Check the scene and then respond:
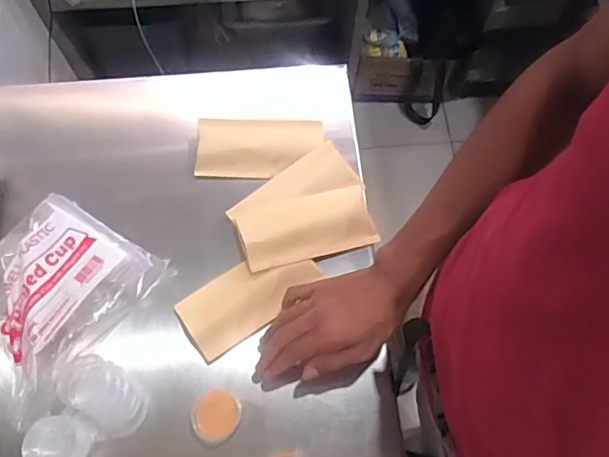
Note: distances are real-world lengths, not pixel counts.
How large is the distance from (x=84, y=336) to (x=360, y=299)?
29.7 centimetres

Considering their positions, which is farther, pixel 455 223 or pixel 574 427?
pixel 455 223

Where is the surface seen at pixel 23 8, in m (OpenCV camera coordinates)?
(-0.579, -0.454, 1.087)

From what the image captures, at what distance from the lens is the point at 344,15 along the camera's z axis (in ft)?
4.616

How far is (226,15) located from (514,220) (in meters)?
1.302

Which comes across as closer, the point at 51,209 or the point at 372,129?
the point at 51,209

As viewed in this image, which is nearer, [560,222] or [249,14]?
[560,222]

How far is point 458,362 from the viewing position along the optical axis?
367 mm

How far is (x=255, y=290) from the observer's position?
0.587 metres

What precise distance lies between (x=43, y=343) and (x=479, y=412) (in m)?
0.415

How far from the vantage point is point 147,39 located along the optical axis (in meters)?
1.323

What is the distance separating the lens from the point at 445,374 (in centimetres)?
39.5

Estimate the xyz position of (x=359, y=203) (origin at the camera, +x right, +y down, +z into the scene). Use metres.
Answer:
(0.067, -0.031, 0.641)

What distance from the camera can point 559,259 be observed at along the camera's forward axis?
254 millimetres

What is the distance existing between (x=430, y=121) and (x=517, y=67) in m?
0.285

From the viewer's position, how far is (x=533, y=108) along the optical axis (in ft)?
1.388

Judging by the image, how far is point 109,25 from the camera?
1243 mm

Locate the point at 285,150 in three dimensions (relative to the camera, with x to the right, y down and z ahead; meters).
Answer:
(-0.023, -0.098, 0.663)

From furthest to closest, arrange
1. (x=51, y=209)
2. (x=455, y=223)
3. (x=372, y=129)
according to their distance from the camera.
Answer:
(x=372, y=129) → (x=51, y=209) → (x=455, y=223)

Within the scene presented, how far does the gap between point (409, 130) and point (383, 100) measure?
0.384 ft

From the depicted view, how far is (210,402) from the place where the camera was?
1.704ft

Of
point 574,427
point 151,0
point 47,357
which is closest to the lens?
point 574,427

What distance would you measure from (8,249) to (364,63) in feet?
3.509
